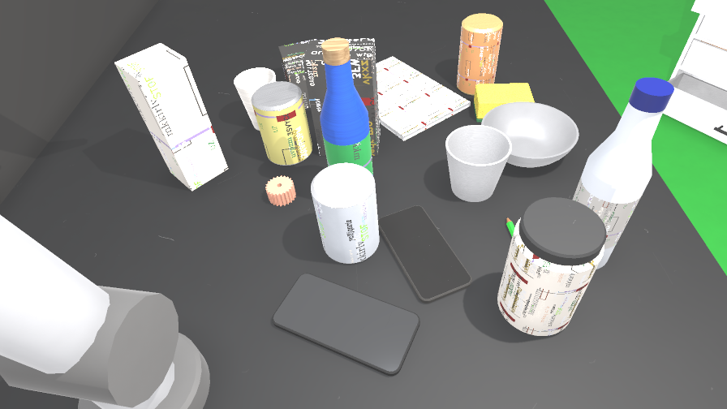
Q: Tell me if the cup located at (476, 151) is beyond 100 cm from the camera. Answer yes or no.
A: no
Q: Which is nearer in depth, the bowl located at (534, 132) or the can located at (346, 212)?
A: the can
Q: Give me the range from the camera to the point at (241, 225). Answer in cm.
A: 63.2 cm
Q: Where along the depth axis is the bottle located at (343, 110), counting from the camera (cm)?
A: 52.6 cm
